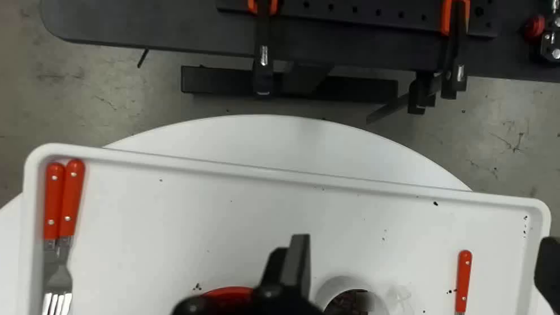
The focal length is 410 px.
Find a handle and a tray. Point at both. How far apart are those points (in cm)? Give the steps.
Handle: pixel (76, 165), depth ≈ 47.8 cm
Tray: pixel (186, 219), depth ≈ 51.2 cm
Gap across the image ≈ 13.1 cm
Depth gap = 51.2 - 47.8 = 3.4 cm
Straight-line distance = sqrt(gap across the image^2 + depth gap^2) = sqrt(13.1^2 + 3.4^2) = 13.5 cm
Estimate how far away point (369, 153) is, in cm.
55.6
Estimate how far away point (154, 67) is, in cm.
120.1
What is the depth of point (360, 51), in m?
0.47
